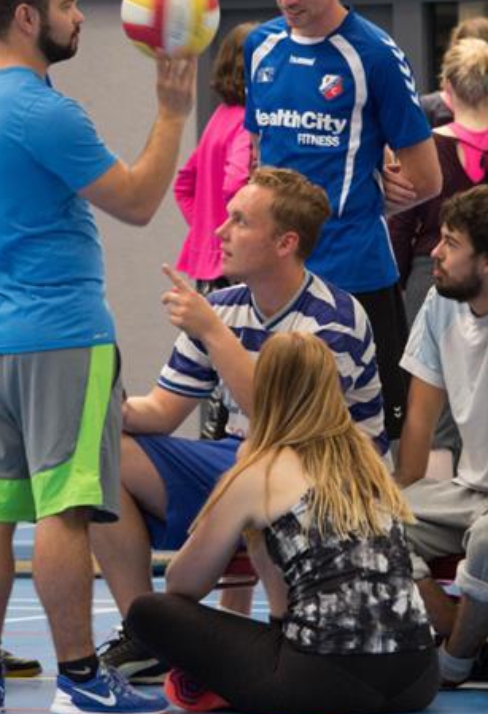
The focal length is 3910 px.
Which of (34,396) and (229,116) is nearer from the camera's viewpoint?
(34,396)

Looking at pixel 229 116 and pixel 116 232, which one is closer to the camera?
pixel 229 116

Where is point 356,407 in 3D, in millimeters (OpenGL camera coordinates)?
(338, -152, -11692)

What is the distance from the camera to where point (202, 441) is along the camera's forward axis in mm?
12018

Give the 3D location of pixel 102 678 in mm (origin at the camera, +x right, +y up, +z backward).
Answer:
(-372, -845, -10288)

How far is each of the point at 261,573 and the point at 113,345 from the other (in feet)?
2.40

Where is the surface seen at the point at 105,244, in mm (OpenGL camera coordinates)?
(-888, 725, -25067)

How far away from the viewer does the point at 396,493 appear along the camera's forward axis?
10.5 meters

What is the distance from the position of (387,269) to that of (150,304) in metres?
12.5

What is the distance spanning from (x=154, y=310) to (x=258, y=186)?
523 inches

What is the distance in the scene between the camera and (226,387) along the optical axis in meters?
11.4

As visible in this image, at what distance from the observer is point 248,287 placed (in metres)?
11.7

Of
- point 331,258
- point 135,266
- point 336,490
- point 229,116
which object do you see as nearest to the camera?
point 336,490

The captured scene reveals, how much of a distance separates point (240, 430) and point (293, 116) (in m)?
1.04

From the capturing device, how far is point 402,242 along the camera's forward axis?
650 inches

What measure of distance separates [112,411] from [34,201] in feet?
1.98

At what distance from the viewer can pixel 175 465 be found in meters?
11.6

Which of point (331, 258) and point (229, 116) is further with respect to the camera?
point (229, 116)

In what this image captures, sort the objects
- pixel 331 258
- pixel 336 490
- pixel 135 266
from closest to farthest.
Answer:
pixel 336 490, pixel 331 258, pixel 135 266

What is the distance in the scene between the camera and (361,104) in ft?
40.0

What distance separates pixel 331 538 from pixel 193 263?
7626 millimetres

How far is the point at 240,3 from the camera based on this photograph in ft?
80.5

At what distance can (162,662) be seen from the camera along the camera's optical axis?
35.0 feet
